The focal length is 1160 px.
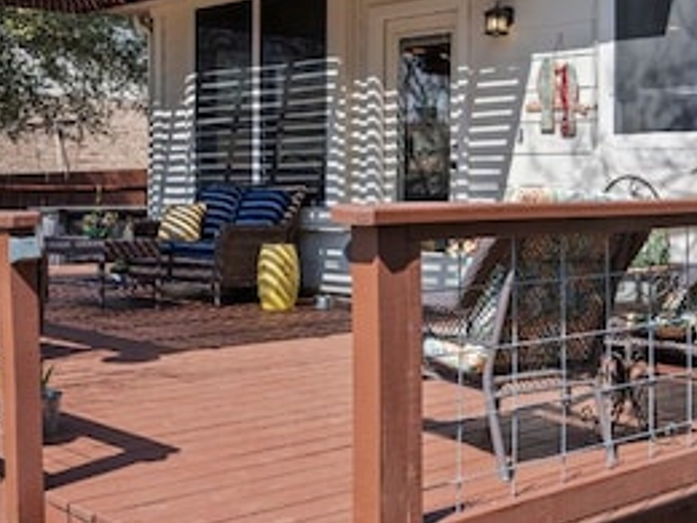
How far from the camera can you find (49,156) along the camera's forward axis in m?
28.3

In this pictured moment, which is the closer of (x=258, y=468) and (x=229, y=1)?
(x=258, y=468)

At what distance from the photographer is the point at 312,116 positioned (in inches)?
355

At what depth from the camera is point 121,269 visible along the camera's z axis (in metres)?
8.23

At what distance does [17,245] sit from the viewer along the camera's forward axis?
3.27m

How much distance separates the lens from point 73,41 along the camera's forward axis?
16.0m

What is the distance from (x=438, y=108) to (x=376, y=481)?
598 centimetres

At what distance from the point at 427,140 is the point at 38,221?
17.7ft

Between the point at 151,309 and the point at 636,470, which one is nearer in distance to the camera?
the point at 636,470

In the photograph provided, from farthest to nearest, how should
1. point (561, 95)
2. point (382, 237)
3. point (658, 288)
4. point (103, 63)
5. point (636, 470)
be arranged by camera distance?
point (103, 63) → point (561, 95) → point (658, 288) → point (636, 470) → point (382, 237)

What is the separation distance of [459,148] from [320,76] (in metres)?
1.48

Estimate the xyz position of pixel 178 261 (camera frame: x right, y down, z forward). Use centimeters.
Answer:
(-124, 0, 834)

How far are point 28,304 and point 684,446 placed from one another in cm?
204

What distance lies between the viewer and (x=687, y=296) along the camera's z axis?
4.43 meters

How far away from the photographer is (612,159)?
21.2 feet

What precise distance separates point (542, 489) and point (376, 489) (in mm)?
716

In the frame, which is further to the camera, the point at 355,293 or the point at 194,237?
the point at 194,237

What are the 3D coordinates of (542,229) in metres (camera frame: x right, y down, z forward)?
(0.48, -0.08, 2.91)

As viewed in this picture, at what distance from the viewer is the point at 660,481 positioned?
11.3ft

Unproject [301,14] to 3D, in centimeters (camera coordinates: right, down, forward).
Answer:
(-38, -196, 910)

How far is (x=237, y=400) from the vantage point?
4.82 m

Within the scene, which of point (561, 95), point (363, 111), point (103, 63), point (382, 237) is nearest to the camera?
point (382, 237)

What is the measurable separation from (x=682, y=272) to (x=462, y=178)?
3.77 m
